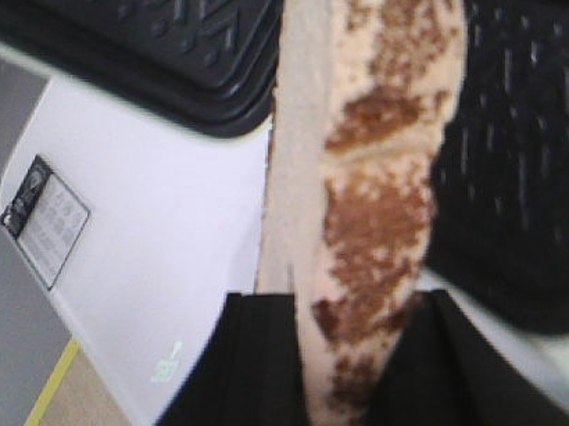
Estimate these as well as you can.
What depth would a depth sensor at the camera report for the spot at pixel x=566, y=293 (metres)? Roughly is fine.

That's 0.22 meters.

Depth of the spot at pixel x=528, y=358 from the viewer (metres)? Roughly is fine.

It's roughly 0.22 meters from the lens.

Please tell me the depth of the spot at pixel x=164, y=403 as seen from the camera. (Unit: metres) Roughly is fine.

The camera is 0.41 meters from the spot at pixel x=164, y=403.

